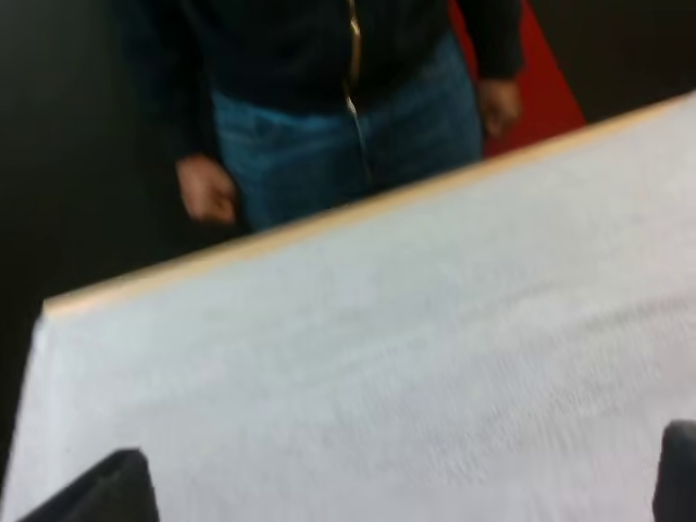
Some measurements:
When the point at (575, 452) and the point at (521, 333) are compared by distance to the camera, the closer is the point at (575, 452).
The point at (363, 291) has a depth from the camera of 710 mm.
The image puts the point at (38, 226) at a depth of 1005 mm.
In this photo, of the point at (209, 484) and the point at (607, 276), the one closer to the camera is the point at (209, 484).
The point at (607, 276) and the point at (363, 291) are 245 mm apart.
The point at (171, 361) sits 669 mm from the camera.
The distance from the point at (38, 226) to the point at (575, 452) is 851 mm.
A string stretched from the point at (209, 484) to the point at (171, 361) would measure 181 mm.
